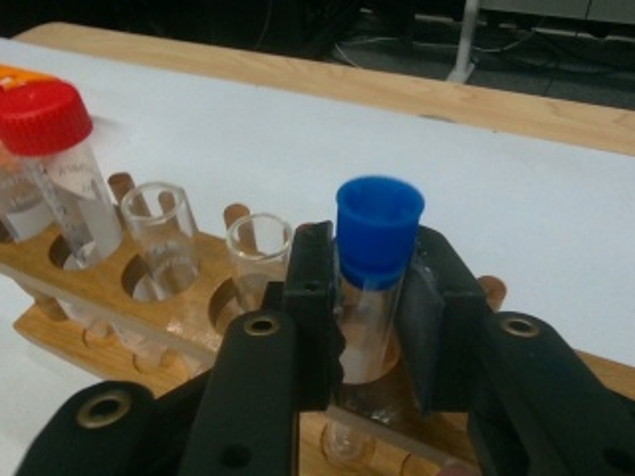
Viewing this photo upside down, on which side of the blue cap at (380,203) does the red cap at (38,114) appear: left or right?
Right.
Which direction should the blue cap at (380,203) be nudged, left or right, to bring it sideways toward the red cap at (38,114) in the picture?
Left.
